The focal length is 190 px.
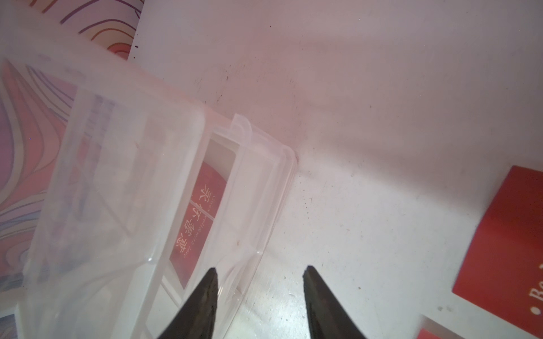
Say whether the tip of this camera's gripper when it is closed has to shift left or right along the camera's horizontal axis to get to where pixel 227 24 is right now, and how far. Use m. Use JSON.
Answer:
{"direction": "left", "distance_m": 0.055}

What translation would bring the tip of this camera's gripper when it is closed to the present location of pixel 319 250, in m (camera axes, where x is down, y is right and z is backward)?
(0.025, 0.056, -0.094)

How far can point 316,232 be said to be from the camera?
0.632 ft

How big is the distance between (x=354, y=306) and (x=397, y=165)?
0.12 meters

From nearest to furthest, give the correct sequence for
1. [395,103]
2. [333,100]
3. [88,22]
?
[395,103] < [333,100] < [88,22]

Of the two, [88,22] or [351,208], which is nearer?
[351,208]

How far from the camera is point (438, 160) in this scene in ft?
0.50

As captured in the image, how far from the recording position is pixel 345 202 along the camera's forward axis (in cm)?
18.3

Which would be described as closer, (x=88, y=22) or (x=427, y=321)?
(x=427, y=321)

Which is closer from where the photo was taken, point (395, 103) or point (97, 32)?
point (395, 103)

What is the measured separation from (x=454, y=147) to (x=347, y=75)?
0.360 feet

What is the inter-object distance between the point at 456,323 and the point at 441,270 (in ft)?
0.11

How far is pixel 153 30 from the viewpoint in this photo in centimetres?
41.0

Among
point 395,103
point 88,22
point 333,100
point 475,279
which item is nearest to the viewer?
point 475,279

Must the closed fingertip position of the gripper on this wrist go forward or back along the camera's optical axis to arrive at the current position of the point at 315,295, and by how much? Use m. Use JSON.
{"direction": "back", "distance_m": 0.020}

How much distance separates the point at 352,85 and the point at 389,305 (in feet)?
0.62

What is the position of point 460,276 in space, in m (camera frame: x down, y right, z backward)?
(0.073, 0.146, -0.139)

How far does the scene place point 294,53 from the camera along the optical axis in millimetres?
232

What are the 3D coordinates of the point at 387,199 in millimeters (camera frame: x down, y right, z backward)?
(25, 110, -167)

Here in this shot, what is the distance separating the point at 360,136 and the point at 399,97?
0.04 meters

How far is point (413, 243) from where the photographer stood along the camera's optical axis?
155 millimetres

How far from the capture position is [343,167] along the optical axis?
188 millimetres

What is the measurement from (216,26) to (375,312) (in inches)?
15.82

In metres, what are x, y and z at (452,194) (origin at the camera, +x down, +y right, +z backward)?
(0.018, 0.148, -0.147)

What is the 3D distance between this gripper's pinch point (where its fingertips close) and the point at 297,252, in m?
0.12

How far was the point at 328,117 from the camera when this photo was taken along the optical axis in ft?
0.66

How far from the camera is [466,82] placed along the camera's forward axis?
0.15 metres
